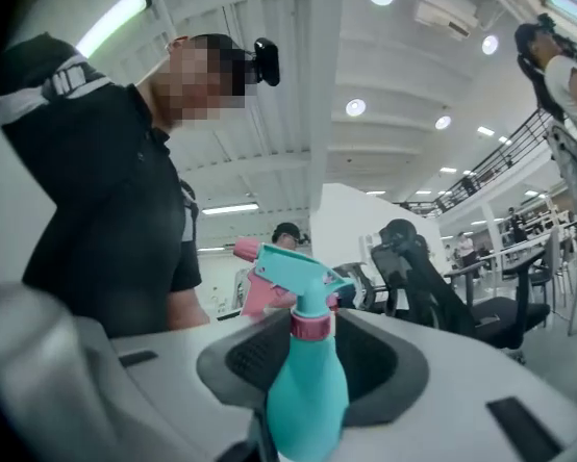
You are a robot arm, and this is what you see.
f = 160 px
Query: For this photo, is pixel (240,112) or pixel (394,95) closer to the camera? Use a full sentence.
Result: Looking at pixel (240,112) and pixel (394,95), what sits nearer the lens is pixel (240,112).
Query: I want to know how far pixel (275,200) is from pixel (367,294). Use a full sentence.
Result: The segment joining pixel (275,200) and pixel (367,294) has a length of 2.57 m.
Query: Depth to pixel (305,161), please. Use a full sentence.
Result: From the viewpoint of this photo, pixel (305,161) is 2.08 m away.
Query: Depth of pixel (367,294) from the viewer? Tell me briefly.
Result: From the lens, pixel (367,294) is about 1.56 m away.
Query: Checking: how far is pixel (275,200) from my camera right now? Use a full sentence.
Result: As far as I can tell, pixel (275,200) is 3.39 m from the camera.
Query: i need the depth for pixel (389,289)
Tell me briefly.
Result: The depth of pixel (389,289) is 1.06 m.
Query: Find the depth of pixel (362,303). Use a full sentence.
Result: The distance between the camera and pixel (362,303) comes out to 1.67 m.
